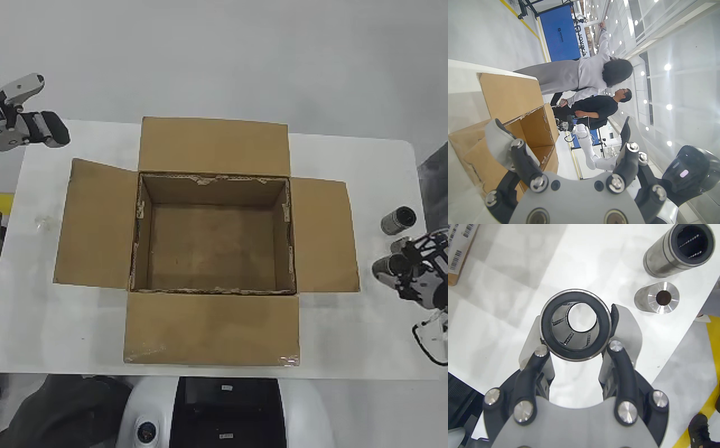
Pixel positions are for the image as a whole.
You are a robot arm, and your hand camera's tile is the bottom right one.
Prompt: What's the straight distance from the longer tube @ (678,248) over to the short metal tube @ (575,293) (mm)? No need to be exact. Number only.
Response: 126

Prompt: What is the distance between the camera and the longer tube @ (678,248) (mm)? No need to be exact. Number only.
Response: 128

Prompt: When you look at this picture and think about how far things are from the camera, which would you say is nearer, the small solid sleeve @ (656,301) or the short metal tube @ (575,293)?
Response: short metal tube

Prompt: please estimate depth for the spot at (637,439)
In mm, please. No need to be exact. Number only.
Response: 56

